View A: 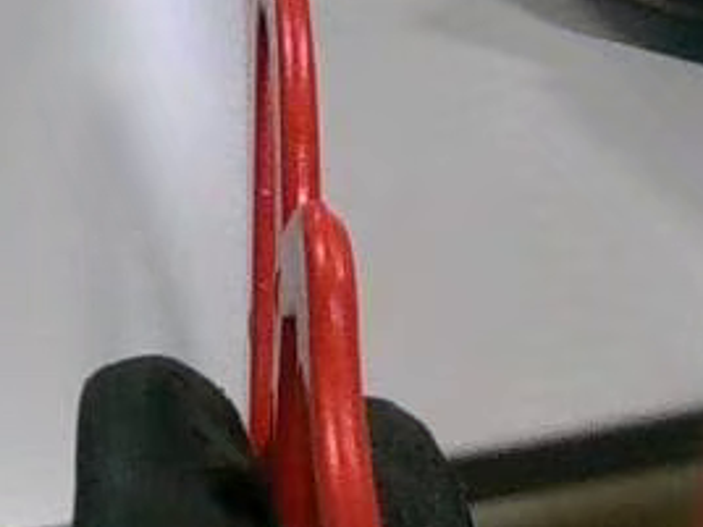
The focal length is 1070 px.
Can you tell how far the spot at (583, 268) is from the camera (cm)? 23.7
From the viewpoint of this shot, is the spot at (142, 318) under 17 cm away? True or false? False
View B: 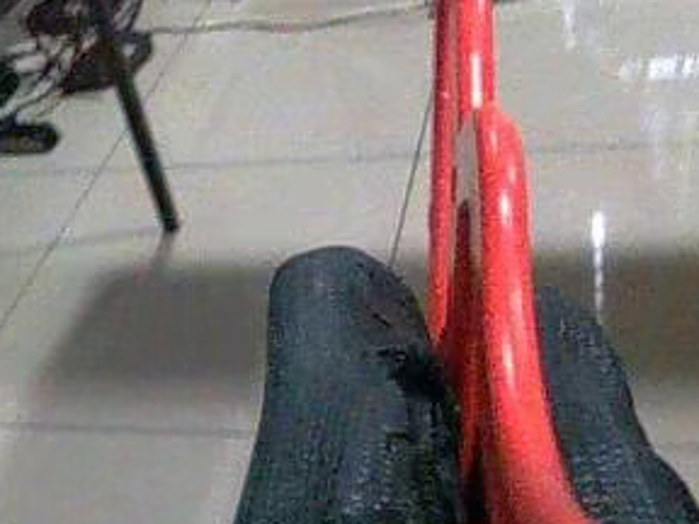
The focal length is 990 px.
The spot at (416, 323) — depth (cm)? 8.2
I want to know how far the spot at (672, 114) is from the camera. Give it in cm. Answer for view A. 28.3
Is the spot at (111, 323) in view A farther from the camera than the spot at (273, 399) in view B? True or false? True
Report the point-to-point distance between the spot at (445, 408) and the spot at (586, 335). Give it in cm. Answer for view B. 2.3
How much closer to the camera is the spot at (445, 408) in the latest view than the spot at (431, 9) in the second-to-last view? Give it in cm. 28.1
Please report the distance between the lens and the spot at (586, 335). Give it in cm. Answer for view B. 8.9
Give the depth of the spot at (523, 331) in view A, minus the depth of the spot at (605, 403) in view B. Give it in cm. 14.7
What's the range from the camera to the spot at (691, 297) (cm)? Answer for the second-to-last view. 22.7
